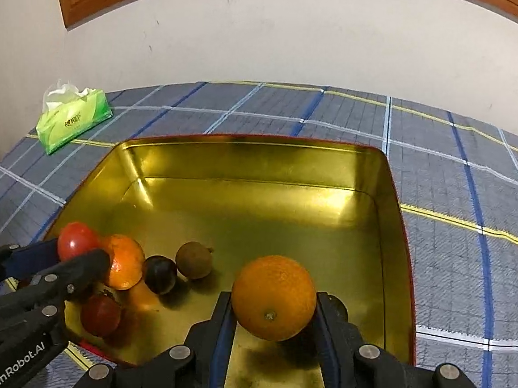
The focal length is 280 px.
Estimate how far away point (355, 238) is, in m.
0.201
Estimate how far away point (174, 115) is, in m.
0.359
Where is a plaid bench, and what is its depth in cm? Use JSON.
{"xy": [498, 239], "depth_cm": 19.1}
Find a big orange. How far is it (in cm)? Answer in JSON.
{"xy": [273, 298], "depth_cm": 9.8}
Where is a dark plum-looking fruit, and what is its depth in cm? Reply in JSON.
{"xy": [161, 274], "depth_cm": 16.3}
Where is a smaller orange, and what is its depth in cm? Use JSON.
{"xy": [124, 262], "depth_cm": 16.1}
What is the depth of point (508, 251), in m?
0.182
